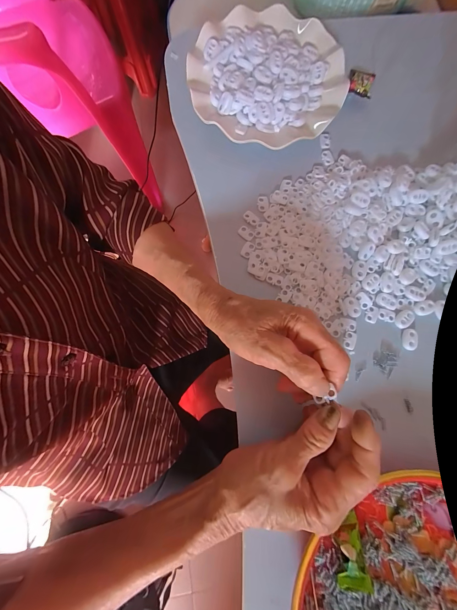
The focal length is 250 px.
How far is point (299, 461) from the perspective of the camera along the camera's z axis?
0.566 ft

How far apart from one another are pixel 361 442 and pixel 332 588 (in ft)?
0.47

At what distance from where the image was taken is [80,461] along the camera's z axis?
0.35m

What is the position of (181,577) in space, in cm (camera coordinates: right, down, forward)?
(-15.5, 89.8, 82.4)

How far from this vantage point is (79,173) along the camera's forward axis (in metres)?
0.24

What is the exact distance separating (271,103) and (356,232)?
0.17 m

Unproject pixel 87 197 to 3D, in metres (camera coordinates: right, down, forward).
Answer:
(-0.140, -0.106, 0.248)

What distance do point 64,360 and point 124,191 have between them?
7.30 inches

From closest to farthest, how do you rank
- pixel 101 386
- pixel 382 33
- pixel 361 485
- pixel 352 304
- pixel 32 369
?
pixel 361 485 → pixel 32 369 → pixel 352 304 → pixel 101 386 → pixel 382 33

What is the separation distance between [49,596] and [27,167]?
0.31 m

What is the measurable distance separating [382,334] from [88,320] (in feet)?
1.04

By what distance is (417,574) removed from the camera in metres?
0.21

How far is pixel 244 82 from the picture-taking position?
28.0 centimetres

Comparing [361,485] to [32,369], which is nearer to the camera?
[361,485]

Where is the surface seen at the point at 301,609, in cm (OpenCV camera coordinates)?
(6.0, 25.0, 20.5)

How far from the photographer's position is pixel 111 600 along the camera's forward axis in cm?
17.7

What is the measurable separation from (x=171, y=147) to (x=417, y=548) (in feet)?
4.36

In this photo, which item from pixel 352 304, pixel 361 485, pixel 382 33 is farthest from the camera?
pixel 382 33

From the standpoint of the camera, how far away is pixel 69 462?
0.35 metres

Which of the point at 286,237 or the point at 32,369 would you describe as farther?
the point at 286,237

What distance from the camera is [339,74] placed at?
11.54 inches

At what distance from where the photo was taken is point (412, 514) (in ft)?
0.73

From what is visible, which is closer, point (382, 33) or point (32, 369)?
point (32, 369)
